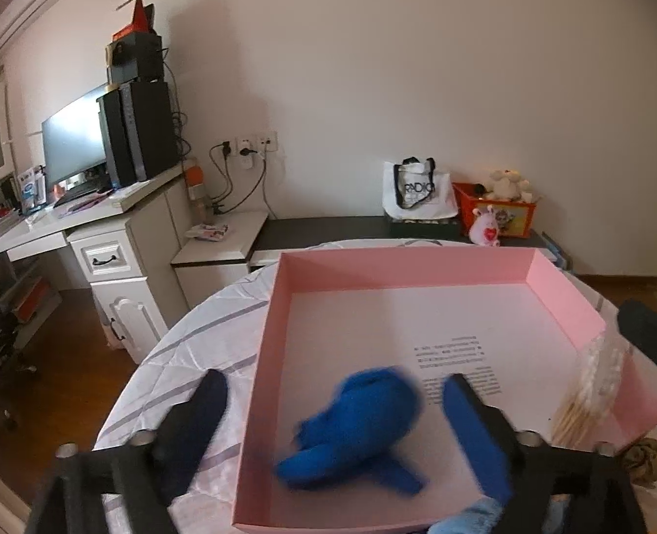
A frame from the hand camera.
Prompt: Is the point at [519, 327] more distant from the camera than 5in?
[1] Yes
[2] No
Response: [1] Yes

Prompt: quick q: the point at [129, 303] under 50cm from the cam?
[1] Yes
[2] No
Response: [2] No

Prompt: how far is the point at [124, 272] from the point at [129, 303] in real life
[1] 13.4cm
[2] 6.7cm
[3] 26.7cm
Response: [1] 13.4cm

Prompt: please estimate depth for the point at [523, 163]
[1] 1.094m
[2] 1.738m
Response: [1] 1.094m

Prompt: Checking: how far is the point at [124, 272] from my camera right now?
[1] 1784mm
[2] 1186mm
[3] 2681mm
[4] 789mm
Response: [4] 789mm

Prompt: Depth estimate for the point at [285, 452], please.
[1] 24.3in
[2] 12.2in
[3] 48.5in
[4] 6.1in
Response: [4] 6.1in

